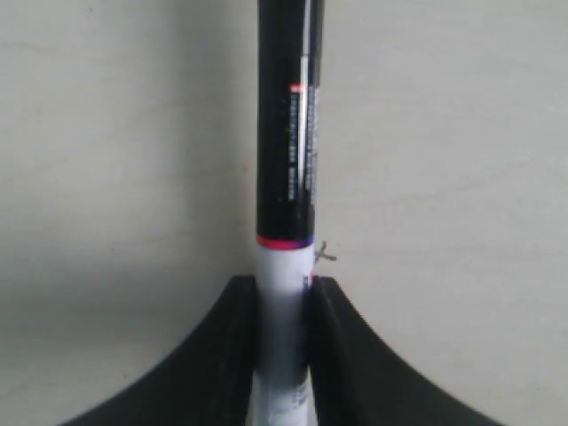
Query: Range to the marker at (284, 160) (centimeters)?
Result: 9.1 centimeters
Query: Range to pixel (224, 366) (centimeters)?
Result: 7.4 centimeters
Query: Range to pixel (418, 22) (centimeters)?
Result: 11.2 centimeters
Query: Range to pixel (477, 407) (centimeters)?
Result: 12.9 centimeters
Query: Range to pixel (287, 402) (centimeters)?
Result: 10.3 centimeters
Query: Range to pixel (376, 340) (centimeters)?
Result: 8.5 centimeters
